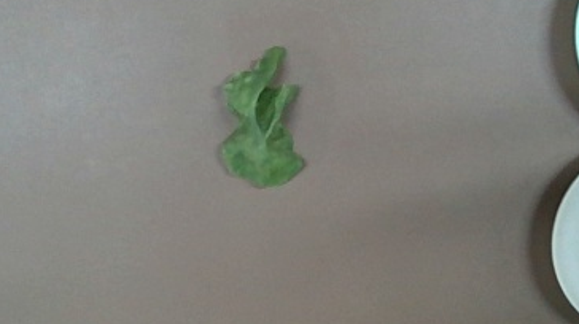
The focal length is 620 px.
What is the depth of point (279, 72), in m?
0.579
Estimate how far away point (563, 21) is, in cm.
57.6
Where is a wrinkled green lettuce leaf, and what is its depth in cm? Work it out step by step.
Location: (258, 154)
Endpoints: (256, 62), (264, 186)
Span in pixels = √((264 - 256)² + (186 - 62)²) = 124 px
Real span ≈ 11.4 cm
Distance = focal length · real span / span in pixels = 620 · 11.4 / 124 = 57.0 cm
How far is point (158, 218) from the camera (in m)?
0.592
